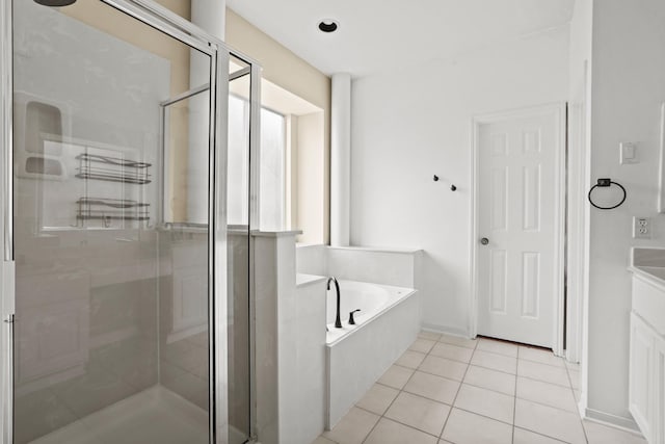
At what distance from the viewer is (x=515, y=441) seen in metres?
1.70

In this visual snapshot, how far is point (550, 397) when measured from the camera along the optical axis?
2104 mm

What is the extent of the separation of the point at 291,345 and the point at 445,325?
2160 mm

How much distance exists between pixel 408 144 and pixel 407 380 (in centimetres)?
220

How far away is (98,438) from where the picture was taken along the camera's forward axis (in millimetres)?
1112

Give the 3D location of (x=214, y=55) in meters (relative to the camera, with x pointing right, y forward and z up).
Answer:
(-0.49, 1.39, 0.69)

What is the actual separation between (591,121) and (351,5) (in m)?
1.77

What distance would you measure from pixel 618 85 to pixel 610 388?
163 cm

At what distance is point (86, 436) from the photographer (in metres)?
1.09

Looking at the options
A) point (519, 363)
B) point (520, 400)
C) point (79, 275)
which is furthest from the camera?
point (519, 363)

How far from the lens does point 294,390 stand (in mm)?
1580

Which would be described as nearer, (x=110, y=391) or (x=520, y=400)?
(x=110, y=391)

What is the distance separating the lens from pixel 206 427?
139cm

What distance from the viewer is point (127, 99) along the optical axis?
3.72 feet

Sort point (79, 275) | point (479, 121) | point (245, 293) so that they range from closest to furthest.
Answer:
point (79, 275) → point (245, 293) → point (479, 121)

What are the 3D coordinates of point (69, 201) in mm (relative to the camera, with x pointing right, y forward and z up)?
(-788, 1004, 62)

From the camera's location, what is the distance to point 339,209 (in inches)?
144

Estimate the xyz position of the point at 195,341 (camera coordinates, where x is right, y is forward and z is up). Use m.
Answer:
(-0.55, 1.36, -0.48)

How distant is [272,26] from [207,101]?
1.80 meters

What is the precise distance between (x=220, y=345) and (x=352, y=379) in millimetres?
942

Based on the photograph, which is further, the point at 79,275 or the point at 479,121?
the point at 479,121

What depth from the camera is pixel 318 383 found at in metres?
1.76

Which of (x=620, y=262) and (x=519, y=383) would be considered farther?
(x=519, y=383)
